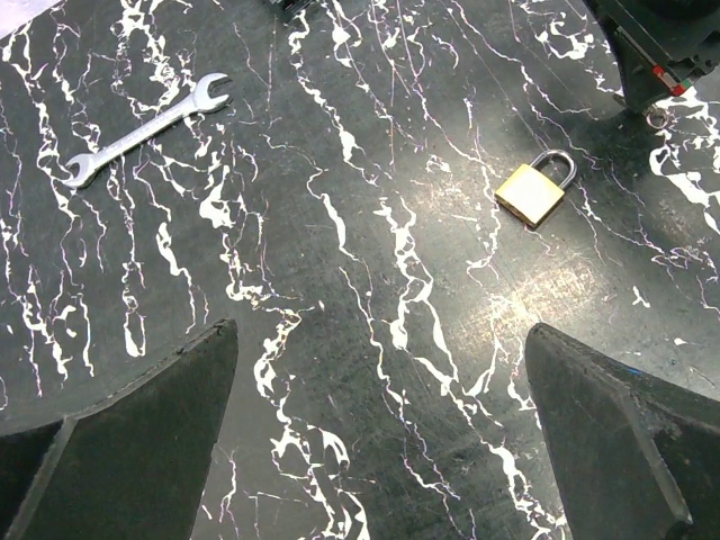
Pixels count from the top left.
Does aligning the hand with the padlock involve moving right? (Y/N)
Answer: Y
You're trying to reach the wrench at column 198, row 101. Move left or right?
Answer: left
how far forward along the gripper's axis is the wrench relative to the finger tips
Report lengths in cm. Roughly is fine.
Answer: 32
